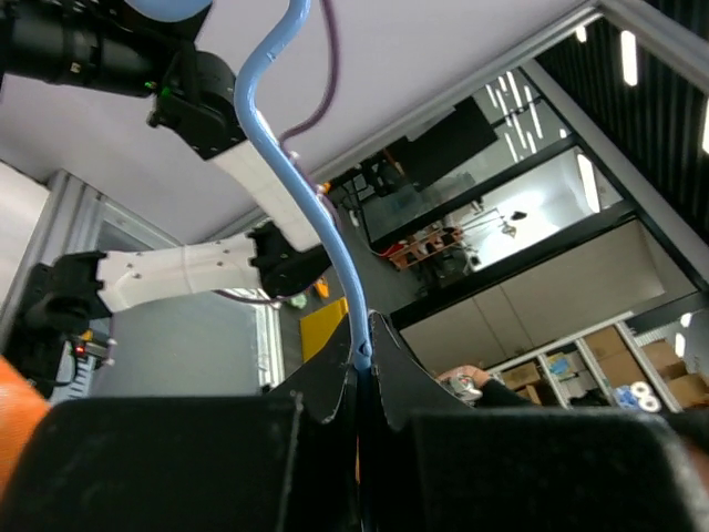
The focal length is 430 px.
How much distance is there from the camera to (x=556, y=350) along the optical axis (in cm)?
402.8

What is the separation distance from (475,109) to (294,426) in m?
0.958

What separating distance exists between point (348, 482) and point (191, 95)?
0.356m

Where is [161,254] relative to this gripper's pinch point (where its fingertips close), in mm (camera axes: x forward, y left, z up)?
(416, 262, 35)

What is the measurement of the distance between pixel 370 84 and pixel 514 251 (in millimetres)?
3905

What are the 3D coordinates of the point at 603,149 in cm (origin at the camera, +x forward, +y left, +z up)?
(393.3, -222.9, 107.9)

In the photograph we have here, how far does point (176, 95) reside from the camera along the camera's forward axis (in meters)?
0.343

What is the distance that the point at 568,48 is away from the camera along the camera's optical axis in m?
3.938

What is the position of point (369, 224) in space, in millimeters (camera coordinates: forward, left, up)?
(5129, -109, 499)

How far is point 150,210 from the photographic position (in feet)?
2.854

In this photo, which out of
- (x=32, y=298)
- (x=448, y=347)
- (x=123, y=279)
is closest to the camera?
(x=123, y=279)

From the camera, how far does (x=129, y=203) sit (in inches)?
33.23

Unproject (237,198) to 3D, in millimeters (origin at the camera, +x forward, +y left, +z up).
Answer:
(895, 254, 140)

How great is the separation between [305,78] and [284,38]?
652 mm

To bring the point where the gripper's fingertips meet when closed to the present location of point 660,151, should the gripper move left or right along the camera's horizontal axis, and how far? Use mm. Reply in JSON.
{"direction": "right", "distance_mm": 2376}

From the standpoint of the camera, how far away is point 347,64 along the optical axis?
2.284ft

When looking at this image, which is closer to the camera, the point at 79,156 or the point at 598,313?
the point at 79,156

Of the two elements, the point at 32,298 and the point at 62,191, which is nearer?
the point at 32,298

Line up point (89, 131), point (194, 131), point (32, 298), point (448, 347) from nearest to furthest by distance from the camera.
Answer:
point (194, 131), point (32, 298), point (89, 131), point (448, 347)

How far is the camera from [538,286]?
4114 mm

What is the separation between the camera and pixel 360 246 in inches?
180.00

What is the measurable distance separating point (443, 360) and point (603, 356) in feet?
4.774

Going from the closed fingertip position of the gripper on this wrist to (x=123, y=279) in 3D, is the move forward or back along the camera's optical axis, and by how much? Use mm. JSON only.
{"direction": "forward", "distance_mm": 387}

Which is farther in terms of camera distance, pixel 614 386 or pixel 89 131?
pixel 614 386

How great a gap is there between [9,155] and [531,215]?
4.304 metres

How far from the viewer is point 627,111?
353.4cm

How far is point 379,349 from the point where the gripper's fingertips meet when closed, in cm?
4.1
